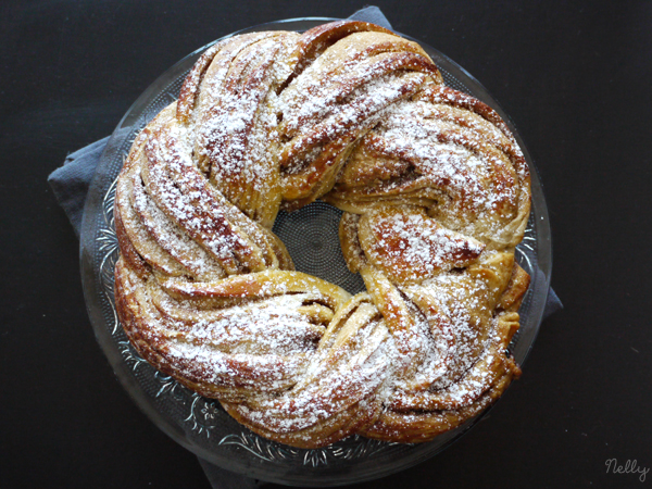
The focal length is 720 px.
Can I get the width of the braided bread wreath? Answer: ~26.4 cm.
